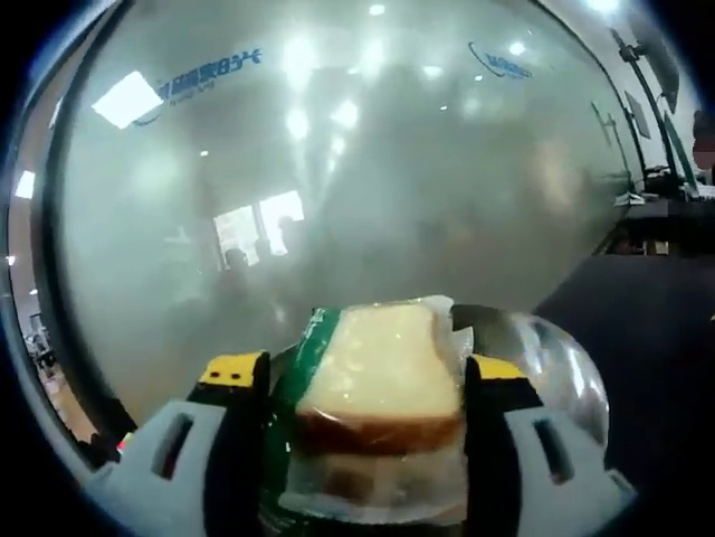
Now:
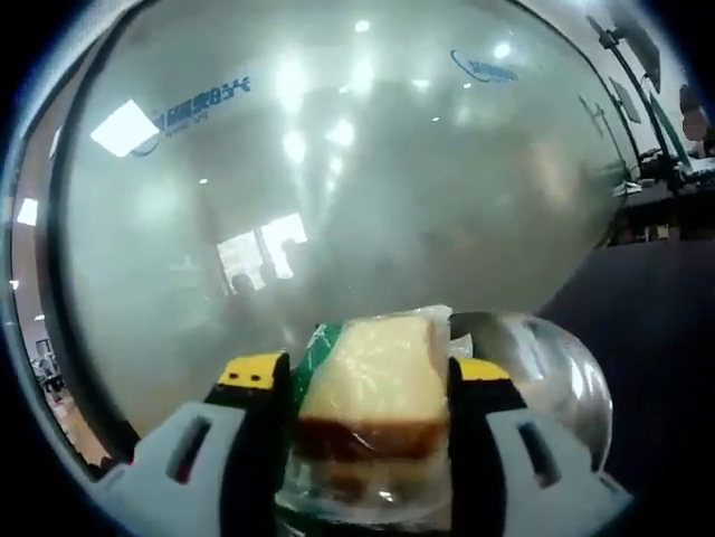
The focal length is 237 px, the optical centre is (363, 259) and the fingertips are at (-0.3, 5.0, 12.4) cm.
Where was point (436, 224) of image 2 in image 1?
[435, 214]
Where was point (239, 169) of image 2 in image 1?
[240, 142]
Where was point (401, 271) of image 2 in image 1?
[398, 258]
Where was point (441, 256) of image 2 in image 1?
[438, 246]
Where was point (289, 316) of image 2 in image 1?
[282, 294]
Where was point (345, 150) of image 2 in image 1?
[349, 131]
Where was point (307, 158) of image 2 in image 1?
[310, 136]
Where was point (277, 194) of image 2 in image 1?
[277, 170]
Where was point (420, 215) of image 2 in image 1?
[419, 204]
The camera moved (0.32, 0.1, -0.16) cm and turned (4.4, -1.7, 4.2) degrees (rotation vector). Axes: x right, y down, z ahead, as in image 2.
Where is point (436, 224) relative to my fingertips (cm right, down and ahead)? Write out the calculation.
In image 1: (435, 214)
Lens distortion: small
With the camera's turn undone = (435, 214) rotated by (-4.4, 1.7, -4.2) degrees = (439, 227)
Disparity in x = 439 - 436 = 3 px, too small to triangulate
Depth: about 31.2 cm
Right of the camera: about 9.9 cm
Down from the camera: about -4.8 cm
Offset = (right, down, depth) - fingertips = (9.9, -4.8, 31.2) - (-0.3, 5.0, 12.4) = (10.2, -9.8, 18.8) cm
Would the fingertips close on that exact spot? no
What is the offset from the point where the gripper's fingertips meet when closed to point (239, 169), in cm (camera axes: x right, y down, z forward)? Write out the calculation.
In image 1: (240, 142)
Lens distortion: too large to triangulate
Depth: about 25.2 cm
Right of the camera: about -15.6 cm
Down from the camera: about -11.3 cm
Offset = (right, down, depth) - fingertips = (-15.6, -11.3, 25.2) - (-0.3, 5.0, 12.4) = (-15.3, -16.3, 12.8) cm
Would the fingertips close on that exact spot? no
